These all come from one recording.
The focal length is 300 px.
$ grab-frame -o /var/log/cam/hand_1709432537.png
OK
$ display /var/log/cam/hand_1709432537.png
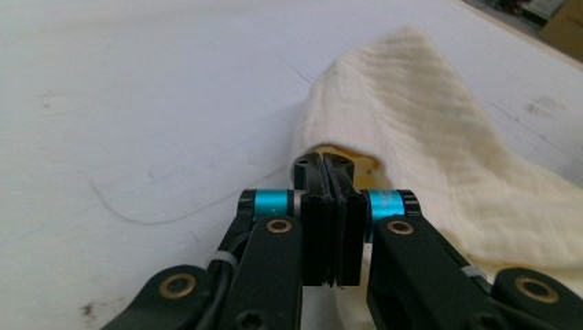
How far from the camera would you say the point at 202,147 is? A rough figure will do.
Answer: approximately 16 centimeters
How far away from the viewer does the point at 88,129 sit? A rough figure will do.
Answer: approximately 15 centimeters
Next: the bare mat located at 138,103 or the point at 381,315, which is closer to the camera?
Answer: the point at 381,315
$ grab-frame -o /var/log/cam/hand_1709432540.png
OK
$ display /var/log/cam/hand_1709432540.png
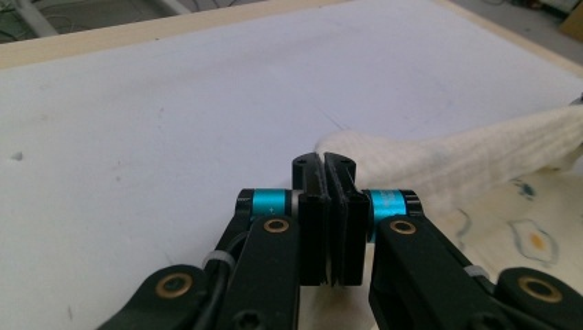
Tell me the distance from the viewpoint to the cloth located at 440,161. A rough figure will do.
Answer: approximately 16 centimeters
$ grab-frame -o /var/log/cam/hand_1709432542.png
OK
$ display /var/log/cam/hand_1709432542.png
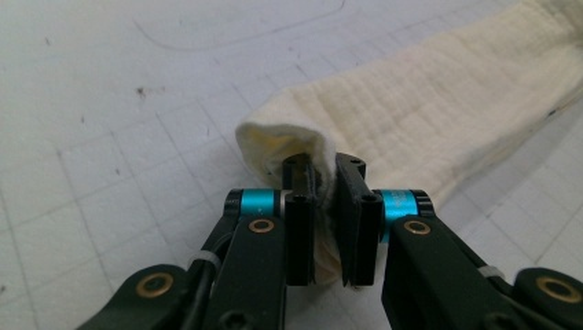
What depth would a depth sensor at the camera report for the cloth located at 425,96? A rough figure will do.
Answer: approximately 15 centimeters
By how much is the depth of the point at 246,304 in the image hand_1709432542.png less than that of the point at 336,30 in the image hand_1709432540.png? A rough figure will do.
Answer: 28 centimeters
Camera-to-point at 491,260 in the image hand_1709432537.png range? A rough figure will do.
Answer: approximately 14 centimeters
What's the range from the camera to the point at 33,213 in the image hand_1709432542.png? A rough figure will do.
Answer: approximately 10 centimeters
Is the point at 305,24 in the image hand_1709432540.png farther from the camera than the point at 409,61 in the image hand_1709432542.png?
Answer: yes
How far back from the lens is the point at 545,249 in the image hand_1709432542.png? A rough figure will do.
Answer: approximately 13 centimeters
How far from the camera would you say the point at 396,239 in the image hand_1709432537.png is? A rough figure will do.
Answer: approximately 7 centimeters
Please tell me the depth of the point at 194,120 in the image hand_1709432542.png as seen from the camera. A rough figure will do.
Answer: approximately 14 centimeters
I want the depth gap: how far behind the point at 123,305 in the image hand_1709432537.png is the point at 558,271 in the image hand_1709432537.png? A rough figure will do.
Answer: approximately 3 centimeters
